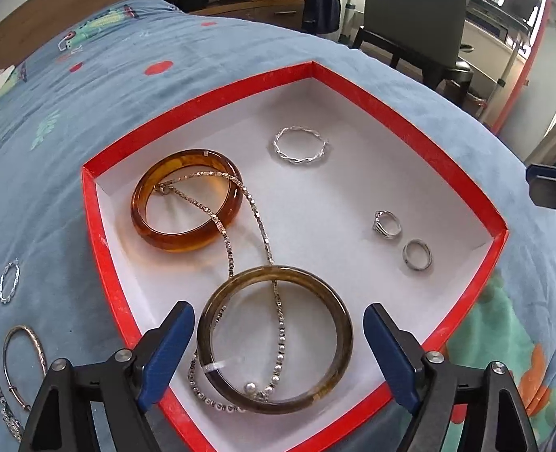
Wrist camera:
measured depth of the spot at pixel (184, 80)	0.242 m
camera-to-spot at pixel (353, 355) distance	0.112 m
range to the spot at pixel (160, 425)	0.085 m
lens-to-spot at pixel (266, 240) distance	0.142 m
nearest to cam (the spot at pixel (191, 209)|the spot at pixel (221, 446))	The spot at pixel (221, 446)
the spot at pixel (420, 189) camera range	0.162 m
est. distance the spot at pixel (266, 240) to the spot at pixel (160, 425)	0.121 m
